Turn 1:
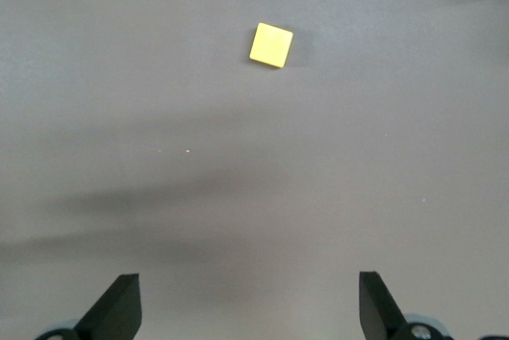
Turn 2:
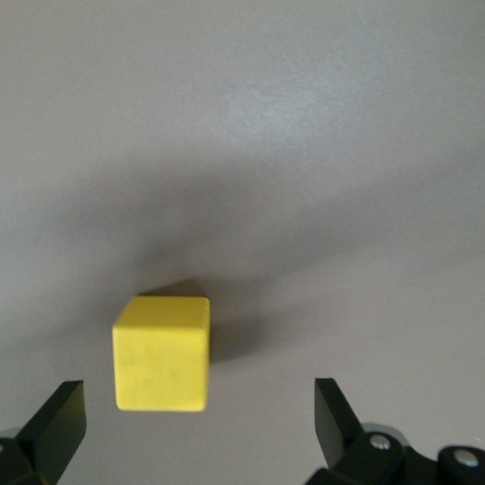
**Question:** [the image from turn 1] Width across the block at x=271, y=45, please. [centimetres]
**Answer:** 5.3 cm

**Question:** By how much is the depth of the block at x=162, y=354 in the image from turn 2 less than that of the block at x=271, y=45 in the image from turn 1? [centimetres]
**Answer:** 30.5 cm

